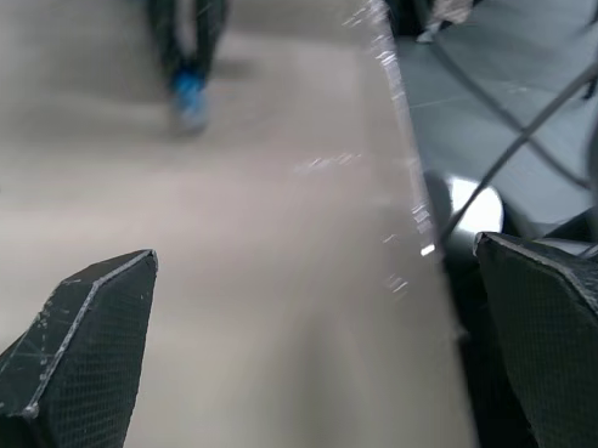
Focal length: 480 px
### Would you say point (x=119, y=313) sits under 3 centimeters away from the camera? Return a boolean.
false

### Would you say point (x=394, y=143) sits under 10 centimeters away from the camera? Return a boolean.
false

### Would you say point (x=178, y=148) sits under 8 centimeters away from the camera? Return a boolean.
false

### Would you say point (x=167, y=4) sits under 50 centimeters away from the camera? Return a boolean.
true

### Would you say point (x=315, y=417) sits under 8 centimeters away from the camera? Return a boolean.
false

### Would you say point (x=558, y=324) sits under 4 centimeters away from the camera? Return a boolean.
false

